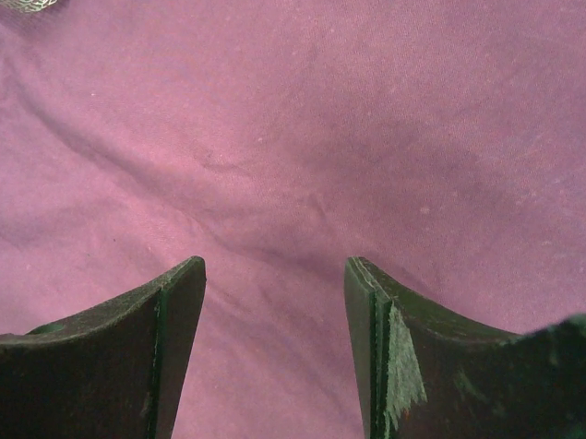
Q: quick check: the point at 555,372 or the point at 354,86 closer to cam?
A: That's the point at 555,372.
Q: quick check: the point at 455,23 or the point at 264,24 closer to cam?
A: That's the point at 455,23.
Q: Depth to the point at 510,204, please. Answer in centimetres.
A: The point at 510,204 sits about 17.5 cm away.
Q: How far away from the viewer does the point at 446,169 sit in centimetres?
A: Around 18.1 cm.
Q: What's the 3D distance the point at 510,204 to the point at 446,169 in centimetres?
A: Just about 3.5 cm.
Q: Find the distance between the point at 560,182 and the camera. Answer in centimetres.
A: The camera is 16.8 cm from the point at 560,182.
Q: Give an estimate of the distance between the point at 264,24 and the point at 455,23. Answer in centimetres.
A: I'd say 9.8 cm.
